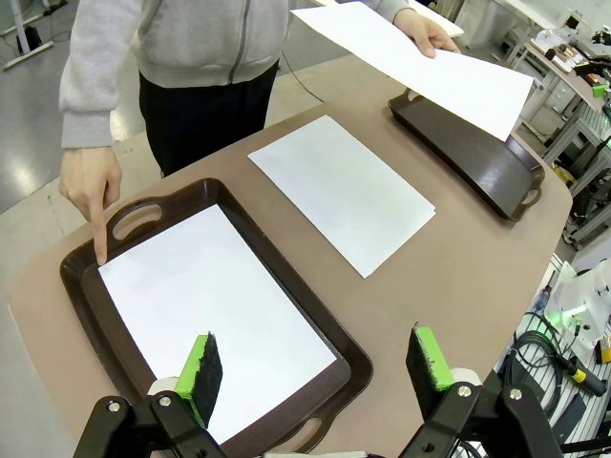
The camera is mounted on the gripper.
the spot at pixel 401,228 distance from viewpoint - 58.2 centimeters
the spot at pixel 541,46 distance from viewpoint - 147.9 centimeters
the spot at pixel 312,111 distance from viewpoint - 69.6 centimeters
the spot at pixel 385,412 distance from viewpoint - 41.9 centimeters
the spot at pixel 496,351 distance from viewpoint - 49.5 centimeters
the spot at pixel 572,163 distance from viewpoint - 214.0 centimeters
